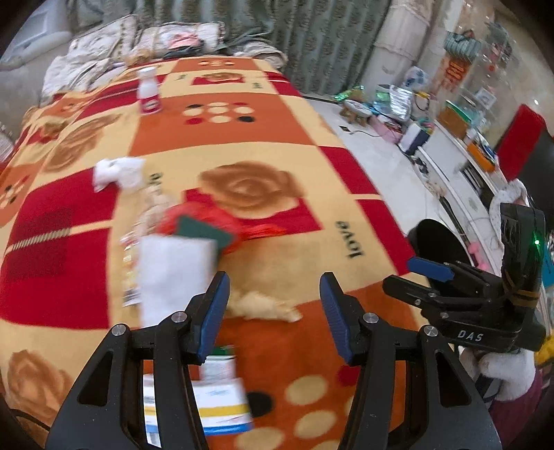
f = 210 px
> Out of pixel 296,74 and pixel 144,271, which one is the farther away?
Pixel 296,74
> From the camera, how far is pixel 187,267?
Approx. 14 cm
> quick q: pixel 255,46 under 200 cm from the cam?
Yes
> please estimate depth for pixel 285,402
Approx. 14 cm
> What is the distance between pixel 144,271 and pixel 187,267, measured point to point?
Approx. 4 cm
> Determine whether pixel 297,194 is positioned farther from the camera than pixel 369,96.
No
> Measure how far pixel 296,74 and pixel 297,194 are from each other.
Approx. 207 cm
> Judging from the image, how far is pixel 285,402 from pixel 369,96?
Approx. 241 cm
